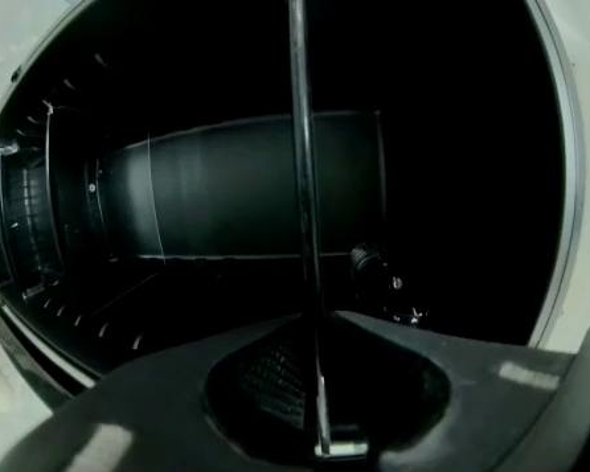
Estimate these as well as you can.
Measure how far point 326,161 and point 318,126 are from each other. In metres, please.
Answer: 0.069 metres
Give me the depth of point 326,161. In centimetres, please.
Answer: 34.6 centimetres
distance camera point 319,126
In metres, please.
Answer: 0.331 metres
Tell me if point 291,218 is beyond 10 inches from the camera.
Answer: Yes
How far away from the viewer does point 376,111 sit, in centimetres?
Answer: 30.9 centimetres
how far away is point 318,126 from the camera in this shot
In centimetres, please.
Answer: 33.1 centimetres
